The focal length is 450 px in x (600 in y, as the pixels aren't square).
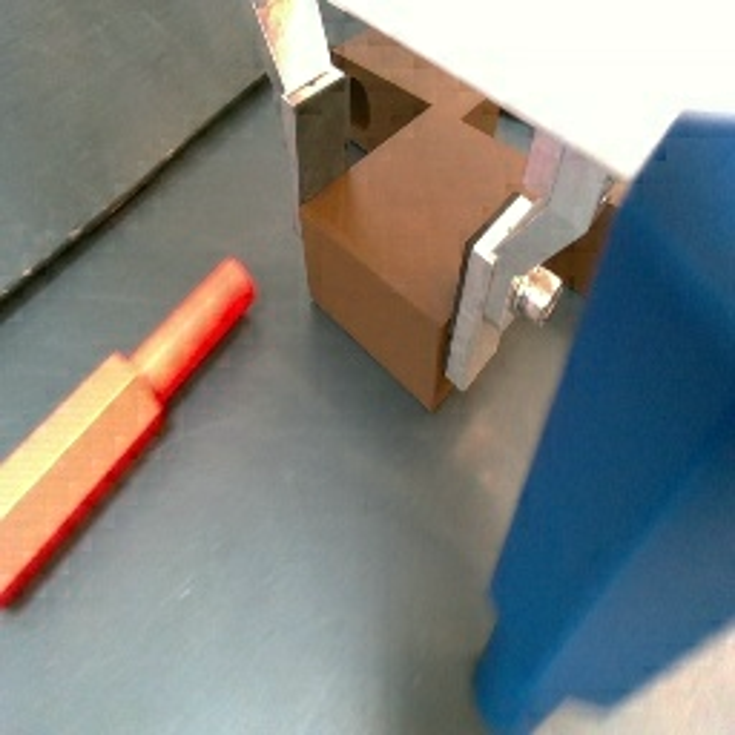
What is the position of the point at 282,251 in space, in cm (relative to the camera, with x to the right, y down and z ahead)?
(-3.2, -3.8, 18.9)

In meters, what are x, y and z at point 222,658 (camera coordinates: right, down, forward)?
(-0.034, 0.054, 0.112)

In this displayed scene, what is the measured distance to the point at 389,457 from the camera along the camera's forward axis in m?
0.138

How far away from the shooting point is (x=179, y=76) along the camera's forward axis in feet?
0.736

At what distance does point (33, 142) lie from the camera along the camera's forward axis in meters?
0.183

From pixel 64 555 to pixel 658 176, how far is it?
0.150m

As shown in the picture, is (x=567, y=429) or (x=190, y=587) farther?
(x=190, y=587)

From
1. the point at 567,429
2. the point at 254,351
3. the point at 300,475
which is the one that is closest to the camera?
the point at 567,429

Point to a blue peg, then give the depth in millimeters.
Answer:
(618, 432), 34 millimeters

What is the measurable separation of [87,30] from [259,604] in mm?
204

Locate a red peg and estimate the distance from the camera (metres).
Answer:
(116,417), 0.129 metres

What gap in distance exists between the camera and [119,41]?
0.207 meters

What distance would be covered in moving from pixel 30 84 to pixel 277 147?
10.4 cm

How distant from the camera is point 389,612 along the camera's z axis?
0.379 feet

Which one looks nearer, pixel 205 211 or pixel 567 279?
pixel 567 279

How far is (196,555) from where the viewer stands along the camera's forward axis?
0.125m

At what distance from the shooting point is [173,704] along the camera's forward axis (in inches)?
4.22

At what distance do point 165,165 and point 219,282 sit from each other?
0.102m

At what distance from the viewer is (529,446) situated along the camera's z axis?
137mm
